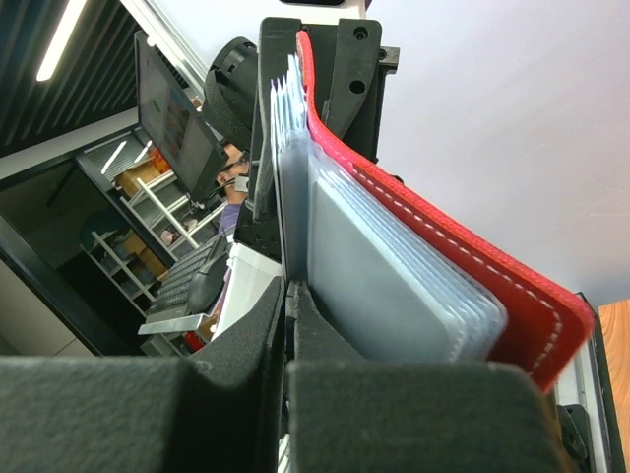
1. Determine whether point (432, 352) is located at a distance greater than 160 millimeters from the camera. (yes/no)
No
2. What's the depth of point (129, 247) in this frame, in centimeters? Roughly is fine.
440 centimeters
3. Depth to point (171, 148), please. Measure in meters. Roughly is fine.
0.76 meters
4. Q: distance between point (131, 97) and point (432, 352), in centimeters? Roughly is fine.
521 centimeters
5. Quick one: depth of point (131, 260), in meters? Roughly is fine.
4.39 meters
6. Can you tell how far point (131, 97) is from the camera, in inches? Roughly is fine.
181 inches
